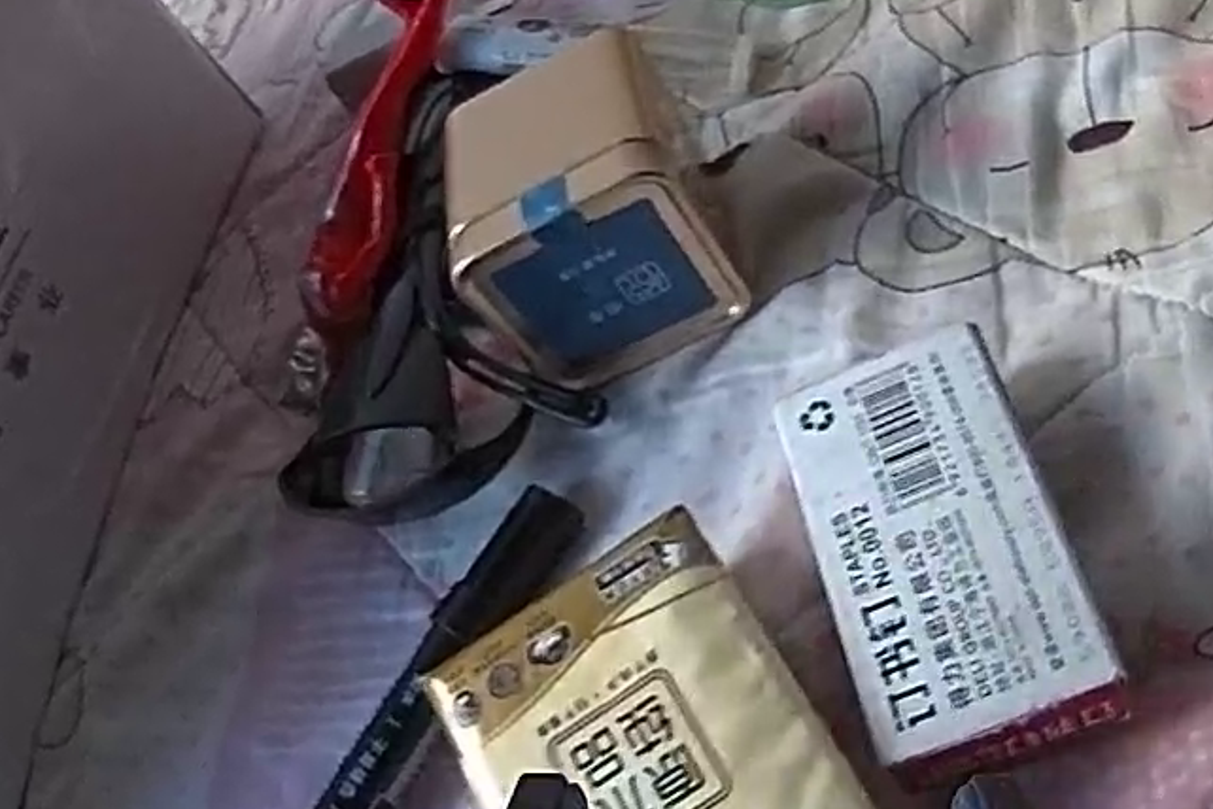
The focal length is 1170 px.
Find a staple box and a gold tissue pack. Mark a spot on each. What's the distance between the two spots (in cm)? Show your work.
Staple box: pixel (953, 560), depth ≈ 17.6 cm
Gold tissue pack: pixel (679, 787), depth ≈ 16.6 cm
Offset across the image ≈ 5.2 cm
Depth offset = 17.6 - 16.6 = 1.0 cm
Distance = sqrt(offset across the image^2 + depth offset^2) = sqrt(5.2^2 + 1.0^2) = 5.3 cm
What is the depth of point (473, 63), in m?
0.28
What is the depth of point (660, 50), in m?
0.29
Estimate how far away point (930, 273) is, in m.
0.23
